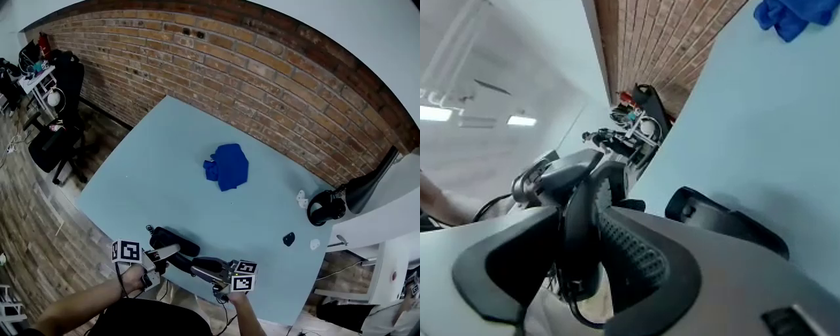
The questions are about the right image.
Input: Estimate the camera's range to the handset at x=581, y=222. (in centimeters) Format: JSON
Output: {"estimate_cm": 11.0}
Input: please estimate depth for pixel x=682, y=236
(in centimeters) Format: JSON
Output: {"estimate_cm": 8.3}
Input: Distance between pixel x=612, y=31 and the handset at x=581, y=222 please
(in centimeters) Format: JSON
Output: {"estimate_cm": 133.3}
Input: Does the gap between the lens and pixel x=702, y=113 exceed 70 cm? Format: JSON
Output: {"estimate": false}
